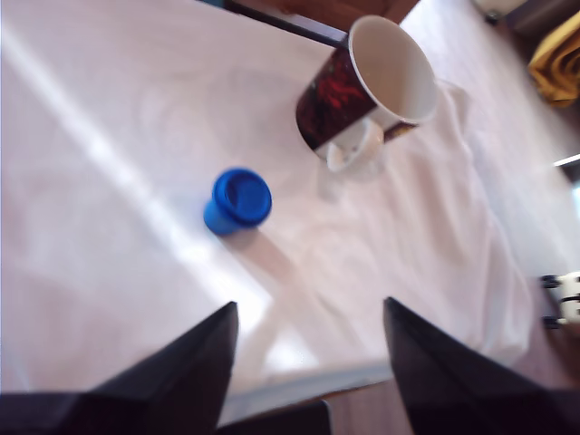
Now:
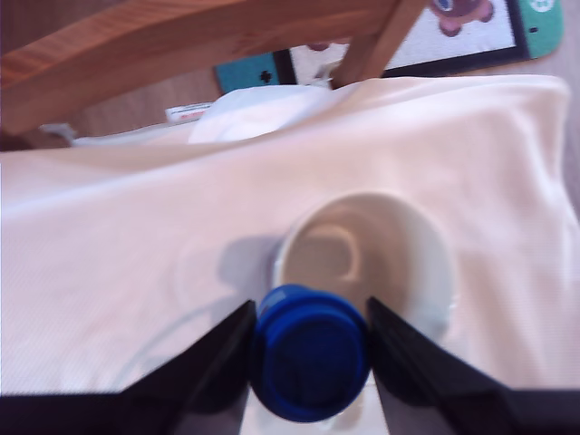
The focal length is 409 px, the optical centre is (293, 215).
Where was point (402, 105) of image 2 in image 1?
hidden
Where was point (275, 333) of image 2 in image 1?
moved
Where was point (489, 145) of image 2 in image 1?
[432, 100]
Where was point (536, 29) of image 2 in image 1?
hidden
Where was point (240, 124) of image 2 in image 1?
hidden
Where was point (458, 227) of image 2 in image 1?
[412, 137]
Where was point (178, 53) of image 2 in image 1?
out of view
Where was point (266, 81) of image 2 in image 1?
hidden
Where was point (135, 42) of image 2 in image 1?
out of view
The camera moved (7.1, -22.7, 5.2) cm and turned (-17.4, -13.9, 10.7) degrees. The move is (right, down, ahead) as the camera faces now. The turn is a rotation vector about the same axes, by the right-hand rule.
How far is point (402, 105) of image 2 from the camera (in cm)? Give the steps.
Same point in image 1: hidden, so can't triangulate
Depth by eye: about 27.3 cm
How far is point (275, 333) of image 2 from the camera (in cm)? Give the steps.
Same point in image 1: it moved, so can't triangulate
Depth by eye: about 10.3 cm
